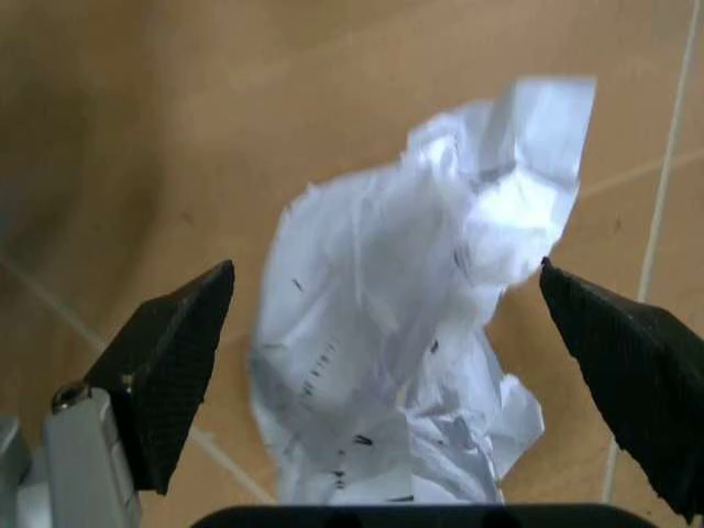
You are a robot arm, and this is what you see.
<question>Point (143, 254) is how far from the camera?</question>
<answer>204 millimetres</answer>
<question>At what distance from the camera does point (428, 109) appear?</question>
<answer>210 millimetres</answer>
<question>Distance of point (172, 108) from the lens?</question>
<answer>241 millimetres</answer>
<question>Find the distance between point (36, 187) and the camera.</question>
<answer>236 millimetres</answer>
